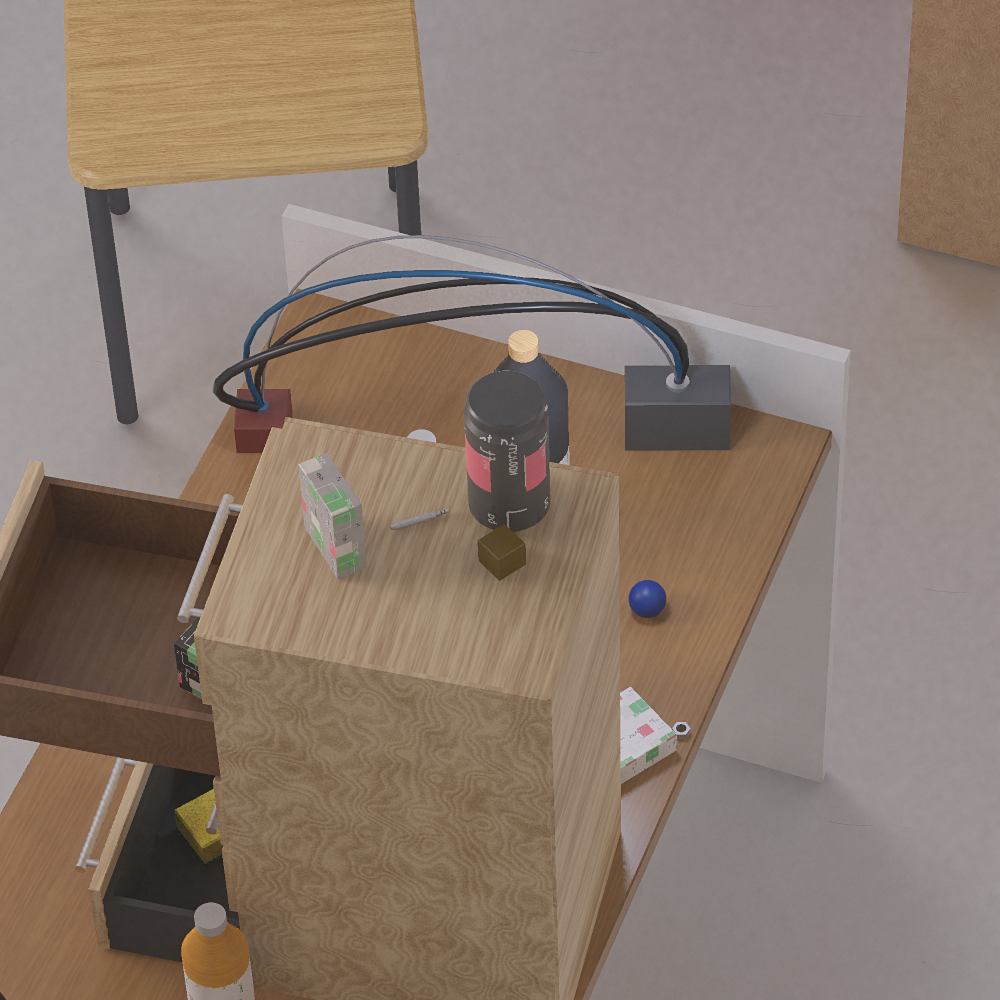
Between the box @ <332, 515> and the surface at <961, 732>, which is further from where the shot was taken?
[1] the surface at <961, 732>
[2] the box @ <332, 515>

1

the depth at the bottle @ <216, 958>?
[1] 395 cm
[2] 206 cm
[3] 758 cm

1

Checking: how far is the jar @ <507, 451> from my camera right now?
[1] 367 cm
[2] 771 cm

1

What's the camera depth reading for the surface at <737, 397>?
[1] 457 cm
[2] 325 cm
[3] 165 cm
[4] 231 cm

1

